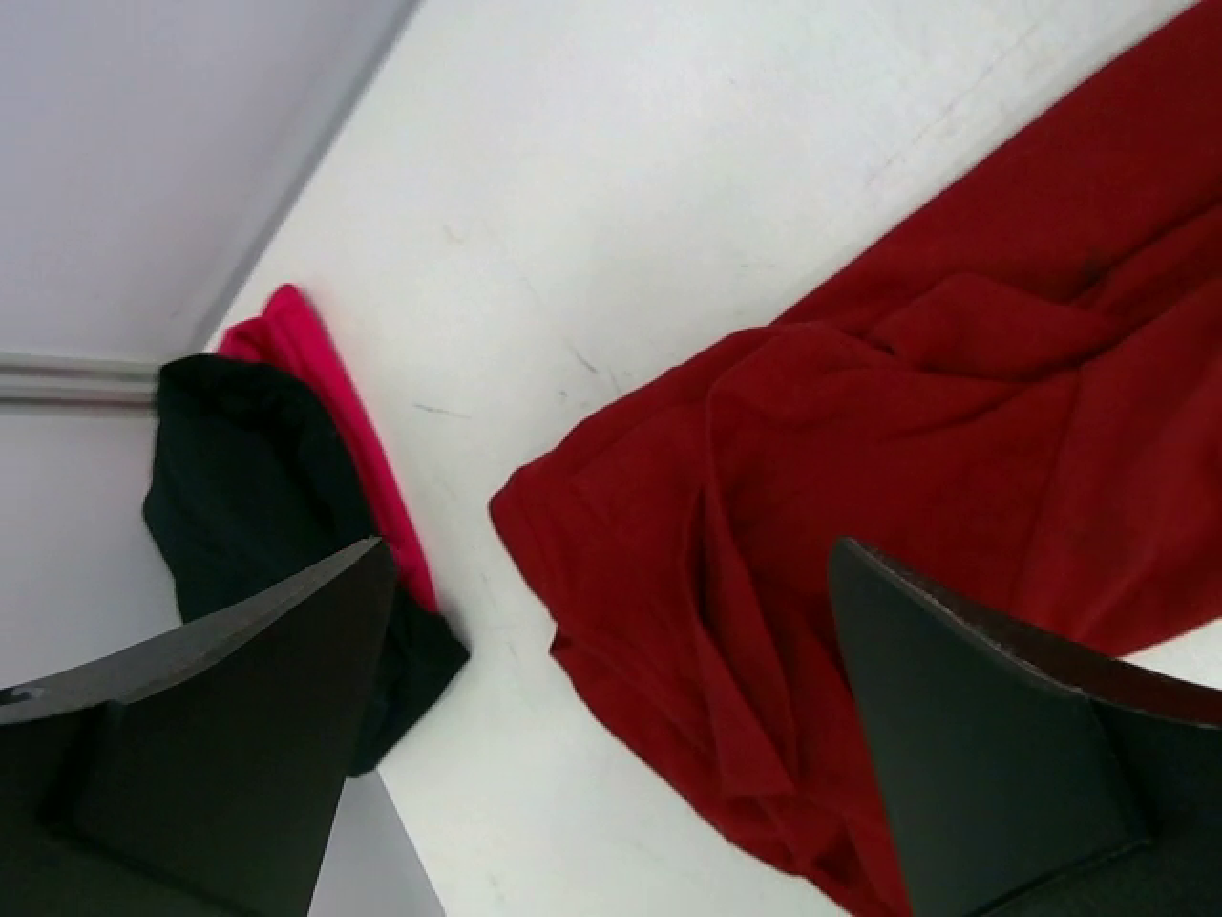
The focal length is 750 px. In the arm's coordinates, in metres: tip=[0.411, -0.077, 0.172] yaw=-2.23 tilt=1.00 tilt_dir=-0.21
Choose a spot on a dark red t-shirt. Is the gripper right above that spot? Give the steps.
Dark red t-shirt: pixel (917, 440)
Going straight down, the gripper lands at: (837, 509)
Error right in the picture: about 0.028 m
Error up in the picture: about 0.024 m
Picture right, in the arm's axes = (cos(yaw), sin(yaw)) = (cos(-2.23), sin(-2.23)) = (-0.612, -0.790)
Picture up, in the arm's axes = (-sin(yaw), cos(yaw)) = (0.790, -0.612)
Move = error right * picture right + error up * picture up = 0.028 * (-0.612, -0.790) + 0.024 * (0.790, -0.612) = (0.002, -0.037) m
New position = tip + move = (0.411, -0.077) + (0.002, -0.037) = (0.413, -0.114) m
Distance to move = sqrt(0.002^2 + (-0.037)^2) = 0.037 m
Lined up (within 0.02 m)? 0.037 >= 0.02, so no
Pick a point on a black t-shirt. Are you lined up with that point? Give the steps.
Black t-shirt: pixel (239, 478)
Going straight down, the gripper lands at: (837, 509)
Error right in the picture: about -0.289 m
Error up in the picture: about 0.007 m
Picture right, in the arm's axes = (cos(yaw), sin(yaw)) = (cos(-2.23), sin(-2.23)) = (-0.612, -0.790)
Picture up, in the arm's axes = (-sin(yaw), cos(yaw)) = (0.790, -0.612)
Move = error right * picture right + error up * picture up = -0.289 * (-0.612, -0.790) + 0.007 * (0.790, -0.612) = (0.182, 0.224) m
New position = tip + move = (0.411, -0.077) + (0.182, 0.224) = (0.593, 0.147) m
Distance to move = sqrt(0.182^2 + 0.224^2) = 0.289 m
Lined up (within 0.02 m)? 0.289 >= 0.02, so no
